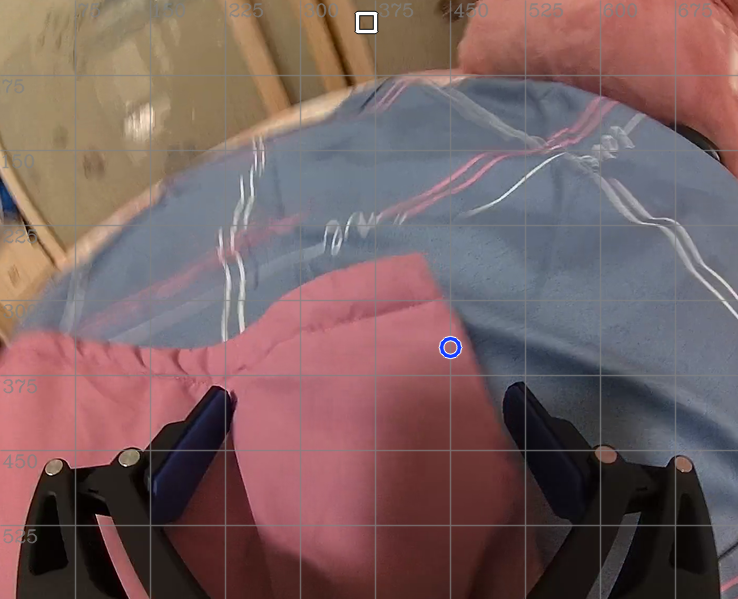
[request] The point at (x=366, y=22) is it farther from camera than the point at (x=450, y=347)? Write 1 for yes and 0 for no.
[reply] 1
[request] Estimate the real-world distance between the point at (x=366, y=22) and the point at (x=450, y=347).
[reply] A straight line from the point at (x=366, y=22) to the point at (x=450, y=347) would be 80.3 centimetres long.
